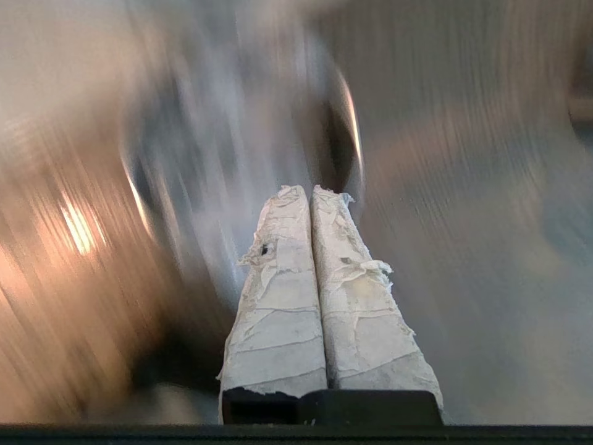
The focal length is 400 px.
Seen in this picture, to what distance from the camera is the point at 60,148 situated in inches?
23.92

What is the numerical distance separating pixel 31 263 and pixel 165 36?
1.450ft

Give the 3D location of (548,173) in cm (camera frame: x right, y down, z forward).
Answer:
(40.7, -8.0, 67.1)

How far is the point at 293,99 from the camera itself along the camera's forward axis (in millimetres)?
608

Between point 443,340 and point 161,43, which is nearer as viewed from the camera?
point 161,43

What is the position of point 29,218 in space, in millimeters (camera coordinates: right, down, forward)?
(-446, -7, 636)

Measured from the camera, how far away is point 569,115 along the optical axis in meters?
0.646

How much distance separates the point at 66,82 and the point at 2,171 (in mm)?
184

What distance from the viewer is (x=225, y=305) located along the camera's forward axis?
2.292ft

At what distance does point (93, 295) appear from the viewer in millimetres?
678

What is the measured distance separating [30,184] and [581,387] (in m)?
1.072

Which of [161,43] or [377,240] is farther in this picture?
[377,240]

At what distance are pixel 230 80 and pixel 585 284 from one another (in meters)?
0.702

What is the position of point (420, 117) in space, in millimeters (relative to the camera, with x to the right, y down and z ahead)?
(190, -163, 630)

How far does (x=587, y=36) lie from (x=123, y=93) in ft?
2.288

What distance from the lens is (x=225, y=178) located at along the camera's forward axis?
63.8cm

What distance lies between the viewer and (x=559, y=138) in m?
0.655

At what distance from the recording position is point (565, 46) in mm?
616

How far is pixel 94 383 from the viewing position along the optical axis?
740 mm

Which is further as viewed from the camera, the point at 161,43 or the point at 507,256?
the point at 507,256

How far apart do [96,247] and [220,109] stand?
12.39 inches
